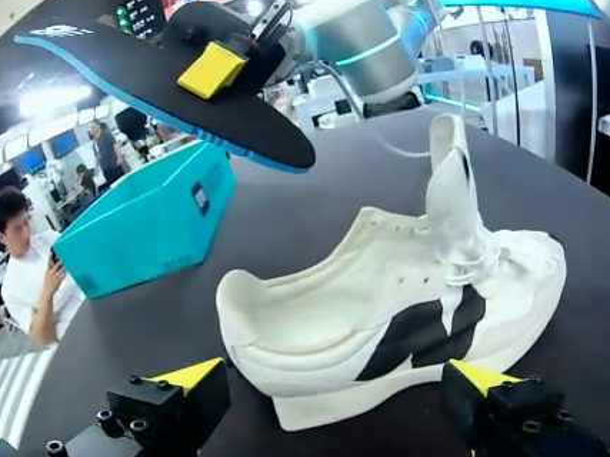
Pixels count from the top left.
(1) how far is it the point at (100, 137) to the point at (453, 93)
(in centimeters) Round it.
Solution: 657 cm.
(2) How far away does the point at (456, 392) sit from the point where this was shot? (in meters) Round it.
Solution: 0.08 m.
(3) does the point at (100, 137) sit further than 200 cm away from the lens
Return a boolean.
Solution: True
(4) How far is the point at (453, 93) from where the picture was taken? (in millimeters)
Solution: 3892 mm.
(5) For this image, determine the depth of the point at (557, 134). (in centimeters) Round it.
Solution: 136 cm.
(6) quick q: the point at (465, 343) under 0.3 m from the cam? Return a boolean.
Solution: True
